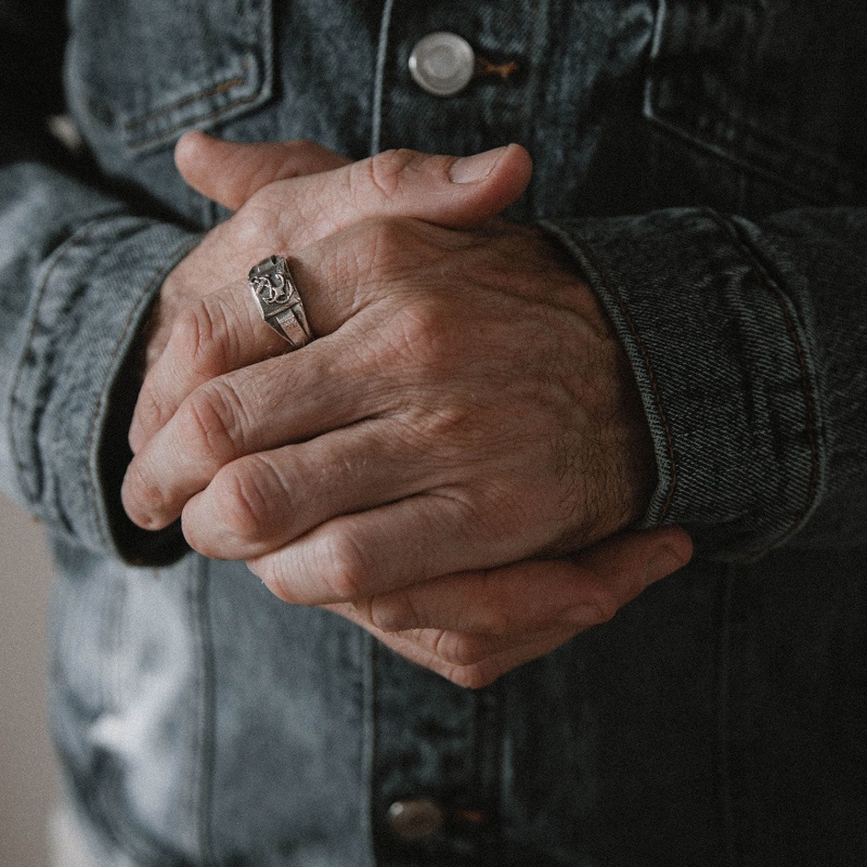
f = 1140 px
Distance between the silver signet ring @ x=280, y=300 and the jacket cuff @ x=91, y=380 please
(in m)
0.061 m

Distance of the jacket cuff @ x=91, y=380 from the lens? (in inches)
11.1 in

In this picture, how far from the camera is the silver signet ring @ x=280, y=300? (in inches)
10.0 in

